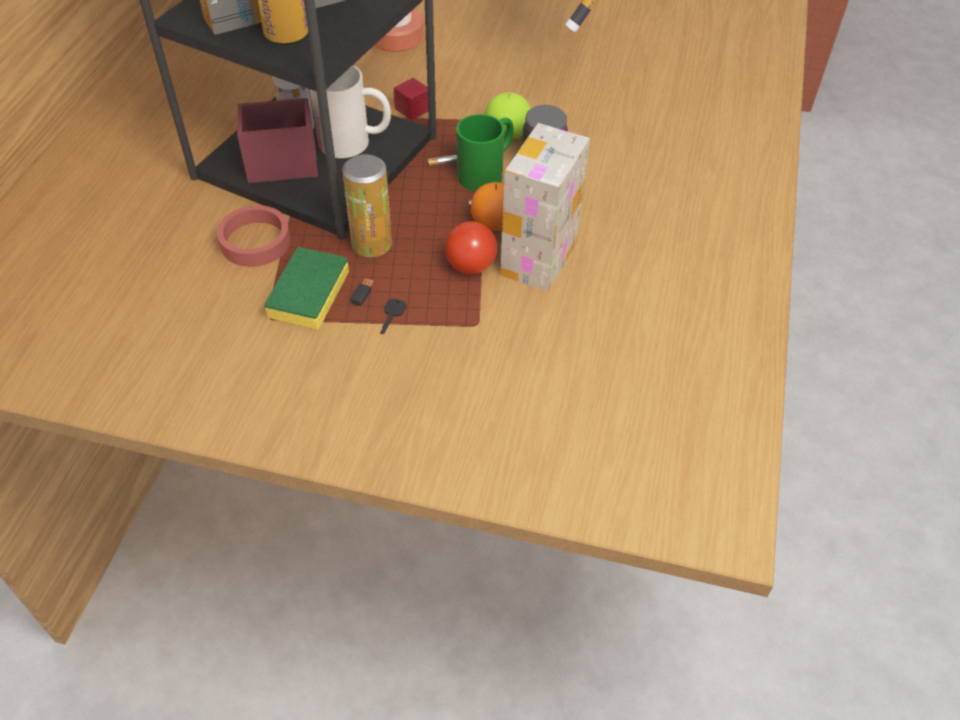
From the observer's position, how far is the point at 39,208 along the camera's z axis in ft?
4.24

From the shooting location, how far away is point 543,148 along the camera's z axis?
3.656ft

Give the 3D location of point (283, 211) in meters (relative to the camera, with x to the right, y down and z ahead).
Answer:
(-0.268, -0.203, 1.288)

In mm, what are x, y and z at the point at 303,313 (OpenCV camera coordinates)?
(-214, -56, 1143)

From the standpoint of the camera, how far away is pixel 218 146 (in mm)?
1357

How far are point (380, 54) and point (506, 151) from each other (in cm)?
31.7

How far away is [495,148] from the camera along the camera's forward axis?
127.6cm

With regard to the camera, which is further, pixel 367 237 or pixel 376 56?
pixel 376 56

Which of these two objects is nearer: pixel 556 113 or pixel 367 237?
pixel 367 237

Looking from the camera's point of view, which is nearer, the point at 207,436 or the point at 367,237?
the point at 207,436

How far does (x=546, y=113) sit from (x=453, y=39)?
0.37 metres

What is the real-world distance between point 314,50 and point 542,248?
349 mm

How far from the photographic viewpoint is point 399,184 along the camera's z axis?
133.3 cm

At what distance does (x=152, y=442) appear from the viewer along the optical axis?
1054mm

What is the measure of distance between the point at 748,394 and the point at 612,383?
0.16 metres

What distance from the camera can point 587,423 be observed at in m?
1.08

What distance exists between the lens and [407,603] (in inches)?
69.35
